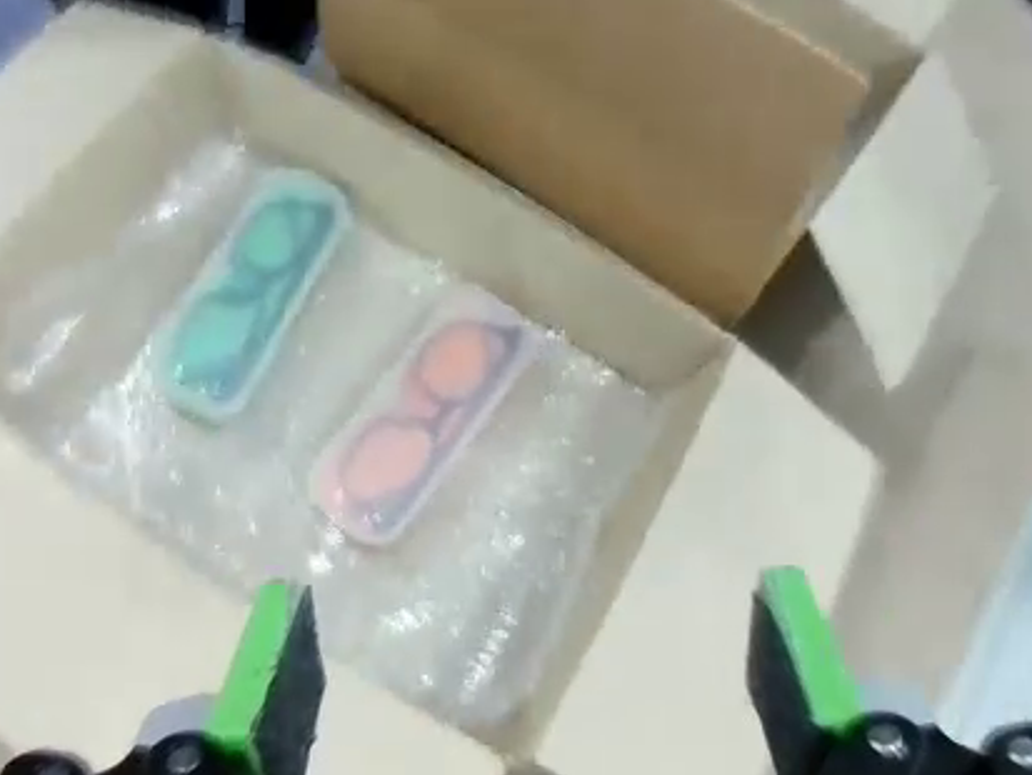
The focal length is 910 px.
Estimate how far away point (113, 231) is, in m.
0.501
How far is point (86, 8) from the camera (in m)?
0.494
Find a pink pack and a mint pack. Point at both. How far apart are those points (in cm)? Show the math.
Pink pack: at (418, 416), depth ≈ 53.6 cm
Mint pack: at (246, 293), depth ≈ 51.1 cm
Offset in the image plane ≈ 12.2 cm
Depth offset = 53.6 - 51.1 = 2.5 cm
Straight-line distance = √(offset in the image plane² + depth offset²) = √(12.2² + 2.5²) = 12.5 cm
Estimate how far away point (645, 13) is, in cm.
39.0
